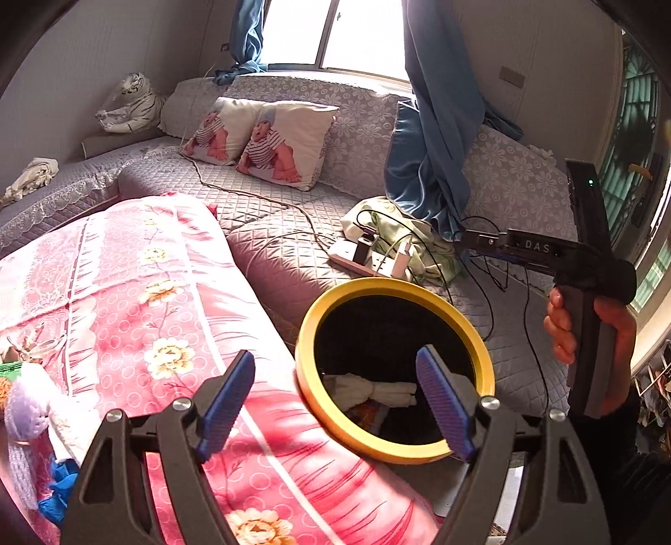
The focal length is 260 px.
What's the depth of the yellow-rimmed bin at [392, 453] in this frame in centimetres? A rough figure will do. 20 centimetres
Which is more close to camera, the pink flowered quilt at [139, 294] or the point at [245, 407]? the point at [245, 407]
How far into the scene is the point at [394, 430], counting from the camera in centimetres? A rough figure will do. 40 centimetres
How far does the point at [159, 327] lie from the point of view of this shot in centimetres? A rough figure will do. 22 centimetres
